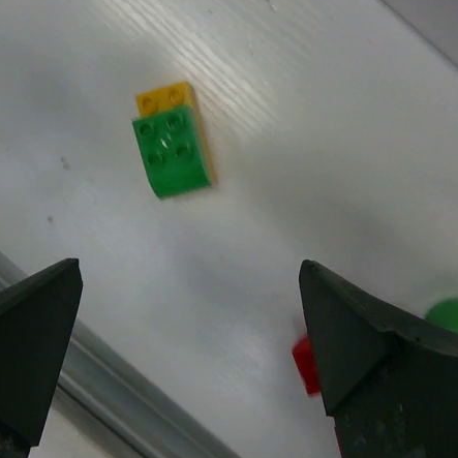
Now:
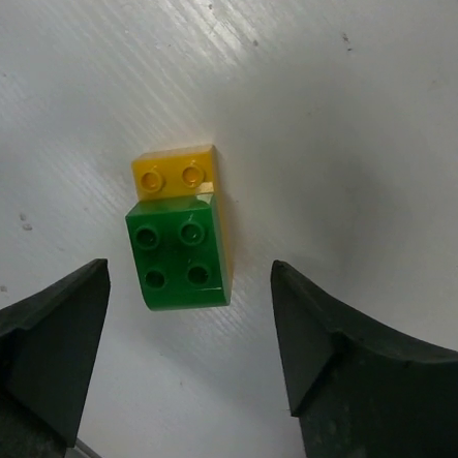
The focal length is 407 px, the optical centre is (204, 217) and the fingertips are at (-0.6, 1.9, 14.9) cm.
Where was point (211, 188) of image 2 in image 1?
[188, 104]
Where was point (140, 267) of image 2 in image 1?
[142, 150]
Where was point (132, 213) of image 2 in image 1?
[136, 120]
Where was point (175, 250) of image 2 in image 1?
[165, 136]
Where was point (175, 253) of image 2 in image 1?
[166, 138]
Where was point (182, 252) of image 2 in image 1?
[170, 137]
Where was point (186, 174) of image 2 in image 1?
[171, 95]
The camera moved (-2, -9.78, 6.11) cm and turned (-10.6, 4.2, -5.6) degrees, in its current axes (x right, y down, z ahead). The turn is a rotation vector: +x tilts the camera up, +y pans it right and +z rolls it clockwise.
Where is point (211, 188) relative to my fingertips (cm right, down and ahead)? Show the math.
Same point in image 1: (188, 104)
Lens distortion: small
Corrected for the turn = (188, 104) rotated by (10.6, -4.2, 5.6) degrees = (172, 14)
Shift in y = 14 - 188 = -174 px
Pixels from centre = 14 - 217 = -203 px
Depth = (focal length * move down - pixels from centre * move ahead) / shift = (407 * (-9.78) - (-203) * 6.11) / (-174) = (-3980.46 - (-1240.33)) / (-174) = -2740.13 / (-174) = 15.7 cm
Right of the camera = (x - centre x) * depth / focal length = (211 - 204) * 15.7 / 407 = 0.3 cm
Down from the camera = (y - centre y) * depth / focal length = (188 - 217) * 15.7 / 407 = -1.1 cm
Offset = (right, down, depth) - fingertips = (0.3, -1.1, 15.7) - (-0.6, 1.9, 14.9) = (0.9, -3.0, 0.8) cm
Between the fingers? no
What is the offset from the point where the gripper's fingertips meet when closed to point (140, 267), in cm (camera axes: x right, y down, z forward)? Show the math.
Same point in image 1: (142, 150)
Lens distortion: small
Corrected for the turn = (142, 150) rotated by (10.6, -4.2, 5.6) degrees = (118, 60)
Shift in y = 60 - 267 = -207 px
Pixels from centre = 60 - 217 = -157 px
Depth = (focal length * move down - pixels from centre * move ahead) / shift = (407 * (-9.78) - (-157) * 6.11) / (-207) = (-3980.46 - (-959.27)) / (-207) = -3021.19 / (-207) = 14.6 cm
Right of the camera = (x - centre x) * depth / focal length = (140 - 204) * 14.6 / 407 = -2.3 cm
Down from the camera = (y - centre y) * depth / focal length = (267 - 217) * 14.6 / 407 = 1.8 cm
Offset = (right, down, depth) - fingertips = (-2.3, 1.8, 14.6) - (-0.6, 1.9, 14.9) = (-1.7, -0.1, -0.3) cm
Between the fingers? yes
